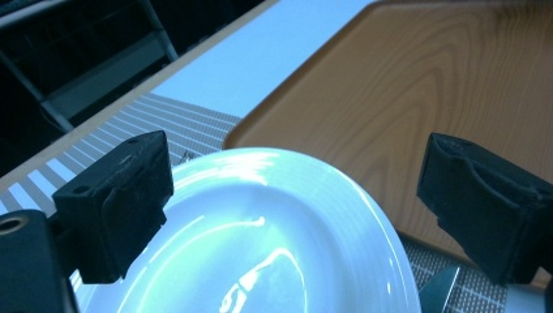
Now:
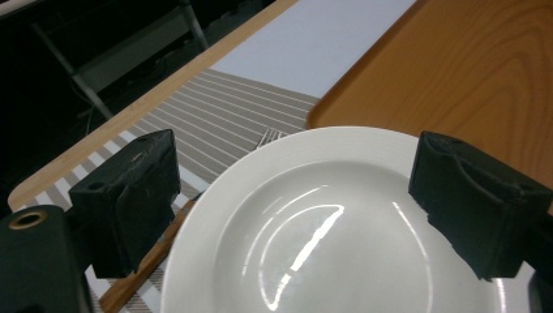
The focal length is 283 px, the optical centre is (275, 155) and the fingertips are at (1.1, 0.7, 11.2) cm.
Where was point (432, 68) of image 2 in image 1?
[354, 86]
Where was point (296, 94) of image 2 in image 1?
[224, 115]
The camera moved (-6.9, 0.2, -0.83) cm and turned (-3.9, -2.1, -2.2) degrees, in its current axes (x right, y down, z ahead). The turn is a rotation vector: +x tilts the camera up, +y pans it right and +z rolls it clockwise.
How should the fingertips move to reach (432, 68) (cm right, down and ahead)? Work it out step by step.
In image 1: (354, 86)
Lens distortion: small
Without the rotation = (354, 86) rotated by (3.9, 2.1, 2.2) degrees = (370, 68)
Shift in x = 370 - 432 = -62 px
Pixels from centre = 370 - 275 = 95 px
Depth = (focal length × move right - pixels from centre × move ahead) / shift = (283 × (-6.9) - 95 × (-0.83)) / (-62) = (-1952.7 - (-78.85)) / (-62) = -1873.85 / (-62) = 30.2 cm
Right of the camera ≈ 16.9 cm
Down from the camera ≈ -9.4 cm
Offset = (right, down, depth) - fingertips = (16.9, -9.4, 30.2) - (1.1, 0.7, 11.2) = (15.8, -10.1, 19.0) cm
Between the fingers? no
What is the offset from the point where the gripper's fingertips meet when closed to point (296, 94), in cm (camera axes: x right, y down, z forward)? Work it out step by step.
In image 1: (224, 115)
Lens distortion: small
Without the rotation = (224, 115) rotated by (3.9, 2.1, 2.2) degrees = (236, 94)
Shift in x = 236 - 296 = -60 px
Pixels from centre = 236 - 275 = -39 px
Depth = (focal length × move right - pixels from centre × move ahead) / shift = (283 × (-6.9) - (-39) × (-0.83)) / (-60) = (-1952.7 - 32.37) / (-60) = -1985.07 / (-60) = 33.1 cm
Right of the camera = (x - centre x) × depth / focal length = (296 - 275) × 33.1 / 283 = 2.5 cm
Down from the camera = (y - centre y) × depth / focal length = (94 - 155) × 33.1 / 283 = -7.1 cm
Offset = (right, down, depth) - fingertips = (2.5, -7.1, 33.1) - (1.1, 0.7, 11.2) = (1.4, -7.8, 21.9) cm
Between the fingers? no
